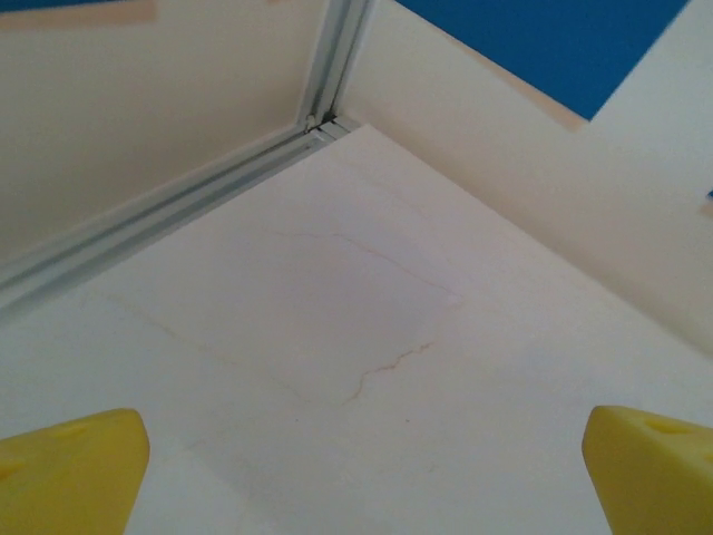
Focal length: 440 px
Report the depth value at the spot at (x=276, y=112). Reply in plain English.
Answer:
The distance from the camera to the spot at (x=276, y=112) is 51.1 cm.
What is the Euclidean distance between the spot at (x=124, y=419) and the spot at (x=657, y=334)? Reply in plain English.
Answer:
As the crow flies, the spot at (x=124, y=419) to the spot at (x=657, y=334) is 52.2 cm.
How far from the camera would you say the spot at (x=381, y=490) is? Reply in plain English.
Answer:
Looking through the camera, the spot at (x=381, y=490) is about 26.3 cm away.
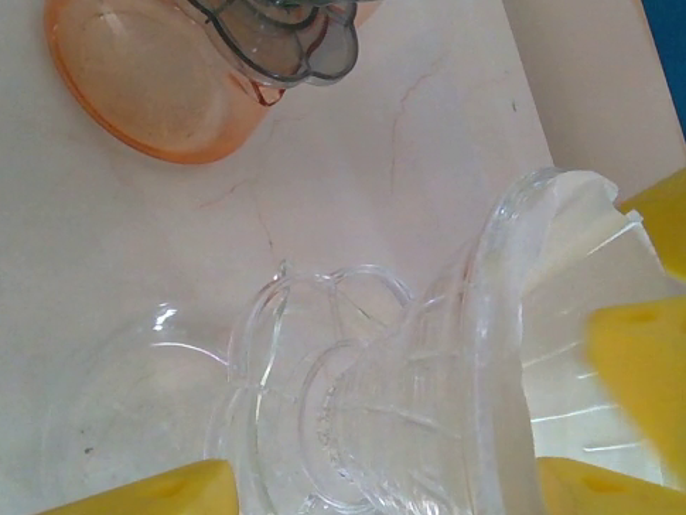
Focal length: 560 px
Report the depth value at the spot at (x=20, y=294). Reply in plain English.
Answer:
The distance from the camera to the spot at (x=20, y=294) is 21.4 cm.
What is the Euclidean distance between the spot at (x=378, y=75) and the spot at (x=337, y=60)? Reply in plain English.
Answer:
As the crow flies, the spot at (x=378, y=75) to the spot at (x=337, y=60) is 19.7 cm.
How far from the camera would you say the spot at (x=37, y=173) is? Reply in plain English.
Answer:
Looking through the camera, the spot at (x=37, y=173) is about 23.1 cm away.
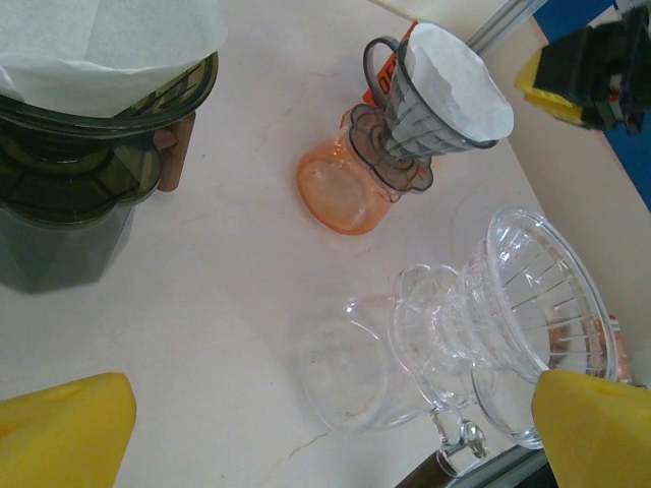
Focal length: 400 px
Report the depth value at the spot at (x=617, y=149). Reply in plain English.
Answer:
The distance from the camera to the spot at (x=617, y=149) is 68.0 cm.
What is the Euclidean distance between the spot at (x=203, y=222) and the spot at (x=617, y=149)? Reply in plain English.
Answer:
As the crow flies, the spot at (x=203, y=222) to the spot at (x=617, y=149) is 71.3 cm.
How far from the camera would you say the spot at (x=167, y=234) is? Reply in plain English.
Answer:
Looking through the camera, the spot at (x=167, y=234) is about 30.3 cm away.
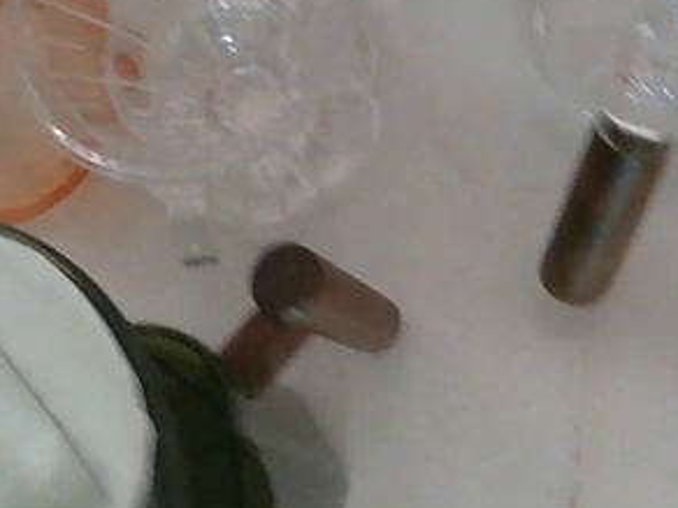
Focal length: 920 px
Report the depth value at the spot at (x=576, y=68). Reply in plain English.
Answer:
The distance from the camera to the spot at (x=576, y=68) is 32.0 cm.
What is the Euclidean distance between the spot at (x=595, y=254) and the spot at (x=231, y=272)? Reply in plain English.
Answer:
As the crow flies, the spot at (x=595, y=254) to the spot at (x=231, y=272) is 13.3 cm.
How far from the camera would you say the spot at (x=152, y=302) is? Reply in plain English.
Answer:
Looking through the camera, the spot at (x=152, y=302) is about 33.0 cm away.
